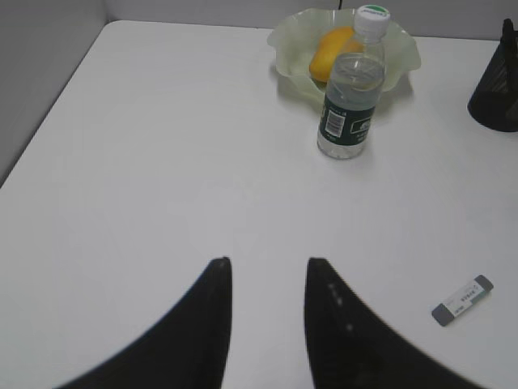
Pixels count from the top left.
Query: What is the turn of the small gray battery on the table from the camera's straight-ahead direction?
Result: 56 deg
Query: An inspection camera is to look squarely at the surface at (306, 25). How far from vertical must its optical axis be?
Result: 57 deg
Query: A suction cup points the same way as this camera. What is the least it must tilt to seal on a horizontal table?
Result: 39 deg
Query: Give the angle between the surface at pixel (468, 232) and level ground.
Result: 0 deg
